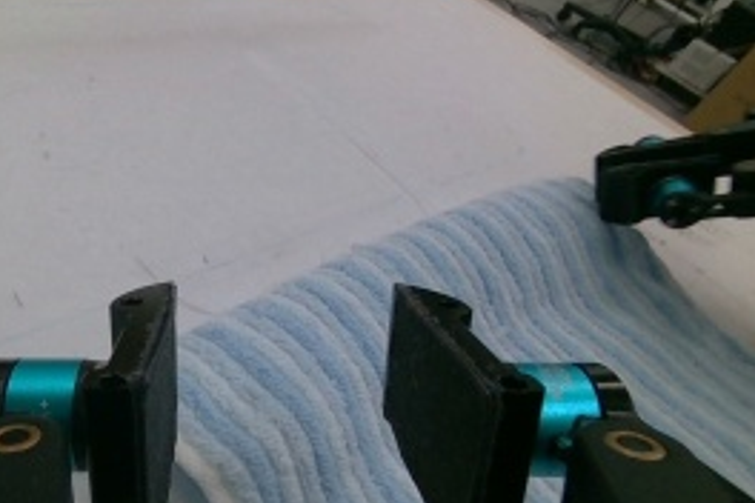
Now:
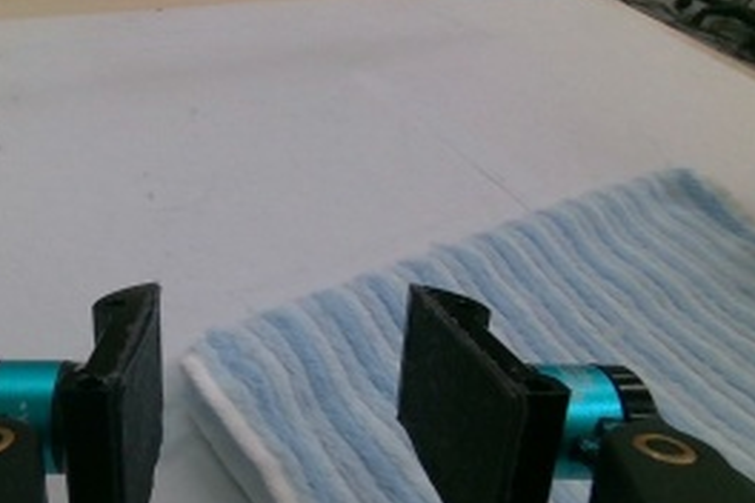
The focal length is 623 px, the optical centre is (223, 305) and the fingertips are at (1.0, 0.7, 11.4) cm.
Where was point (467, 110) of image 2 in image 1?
[352, 95]
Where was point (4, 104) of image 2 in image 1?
out of view
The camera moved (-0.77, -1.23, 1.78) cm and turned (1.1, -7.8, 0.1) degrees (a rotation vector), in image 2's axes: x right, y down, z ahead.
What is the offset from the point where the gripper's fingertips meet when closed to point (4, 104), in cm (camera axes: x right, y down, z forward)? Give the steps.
Same point in image 1: out of view, so can't triangulate
Depth ≈ 23.8 cm
Right of the camera = (x - centre x) × depth / focal length = (4 - 223) × 23.8 / 623 = -8.4 cm
Down from the camera = (y - centre y) × depth / focal length = (104 - 305) × 23.8 / 623 = -7.7 cm
From the fingertips = (right, down, depth) - fingertips = (-8.4, -7.7, 23.8) - (1.0, 0.7, 11.4) = (-9.4, -8.4, 12.4) cm
If I closed now, would that point be between the fingertips? no
